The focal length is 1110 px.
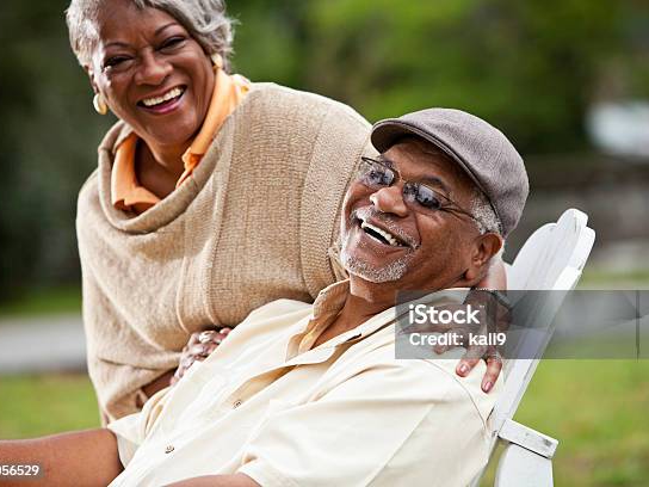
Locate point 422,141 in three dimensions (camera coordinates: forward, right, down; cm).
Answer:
(273, 24, -25)

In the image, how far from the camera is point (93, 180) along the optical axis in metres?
3.88

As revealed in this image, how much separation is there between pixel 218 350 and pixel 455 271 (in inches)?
30.0

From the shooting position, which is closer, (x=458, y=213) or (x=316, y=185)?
(x=458, y=213)

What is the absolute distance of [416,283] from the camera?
8.98 feet

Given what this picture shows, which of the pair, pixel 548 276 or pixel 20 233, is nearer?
pixel 548 276

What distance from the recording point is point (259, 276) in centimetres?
334

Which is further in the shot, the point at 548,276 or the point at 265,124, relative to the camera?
the point at 265,124

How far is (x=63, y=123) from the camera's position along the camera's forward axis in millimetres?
13834

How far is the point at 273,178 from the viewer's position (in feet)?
11.2

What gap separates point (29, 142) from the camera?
1355cm

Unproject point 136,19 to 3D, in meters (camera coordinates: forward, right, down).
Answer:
(3.32, -0.56, -0.67)

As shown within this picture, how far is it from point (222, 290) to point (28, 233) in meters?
10.9

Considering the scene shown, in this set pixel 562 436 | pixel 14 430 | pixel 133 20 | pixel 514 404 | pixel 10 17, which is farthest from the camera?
pixel 10 17

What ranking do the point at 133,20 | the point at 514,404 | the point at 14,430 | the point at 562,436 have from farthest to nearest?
the point at 14,430 > the point at 562,436 > the point at 133,20 > the point at 514,404

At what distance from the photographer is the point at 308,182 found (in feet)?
11.0

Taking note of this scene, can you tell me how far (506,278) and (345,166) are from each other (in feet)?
2.02

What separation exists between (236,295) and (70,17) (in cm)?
104

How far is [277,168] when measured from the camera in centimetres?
342

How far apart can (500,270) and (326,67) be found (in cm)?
1673

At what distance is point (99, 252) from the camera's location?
3.74 meters

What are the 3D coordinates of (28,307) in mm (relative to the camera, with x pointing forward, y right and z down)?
(14141, -3768, 811)

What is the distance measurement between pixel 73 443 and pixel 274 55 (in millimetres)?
14960
